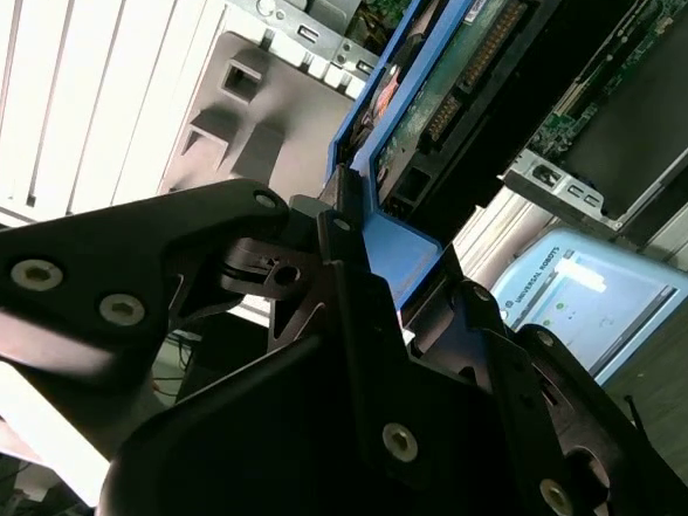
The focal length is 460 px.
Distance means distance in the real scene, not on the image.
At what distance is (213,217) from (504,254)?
1.614 ft

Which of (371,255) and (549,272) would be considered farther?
(549,272)

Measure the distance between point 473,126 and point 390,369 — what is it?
0.261 feet

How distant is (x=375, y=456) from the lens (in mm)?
63

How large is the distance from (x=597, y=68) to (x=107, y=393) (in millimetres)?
470

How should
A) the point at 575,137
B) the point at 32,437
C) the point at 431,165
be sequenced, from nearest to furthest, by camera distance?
the point at 32,437, the point at 431,165, the point at 575,137

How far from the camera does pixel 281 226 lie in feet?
0.36

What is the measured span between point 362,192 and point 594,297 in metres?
0.49

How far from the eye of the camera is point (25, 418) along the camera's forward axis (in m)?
0.07

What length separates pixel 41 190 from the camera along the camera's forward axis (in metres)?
0.50

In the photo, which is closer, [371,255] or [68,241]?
[68,241]

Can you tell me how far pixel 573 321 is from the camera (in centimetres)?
55.6

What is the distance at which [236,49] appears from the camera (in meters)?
0.41

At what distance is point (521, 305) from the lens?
532 mm

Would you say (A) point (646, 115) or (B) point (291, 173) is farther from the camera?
(B) point (291, 173)

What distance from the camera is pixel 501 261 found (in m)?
0.54

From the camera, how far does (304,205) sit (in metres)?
0.13

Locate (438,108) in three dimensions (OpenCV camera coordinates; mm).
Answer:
(27, -43, 131)

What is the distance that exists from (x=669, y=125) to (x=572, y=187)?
0.321 feet

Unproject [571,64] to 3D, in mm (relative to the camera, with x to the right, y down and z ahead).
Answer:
(59, -50, 117)

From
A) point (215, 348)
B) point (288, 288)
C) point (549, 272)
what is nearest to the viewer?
point (288, 288)

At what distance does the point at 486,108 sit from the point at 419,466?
0.10 meters

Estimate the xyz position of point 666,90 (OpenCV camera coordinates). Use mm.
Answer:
(253, -131, 352)
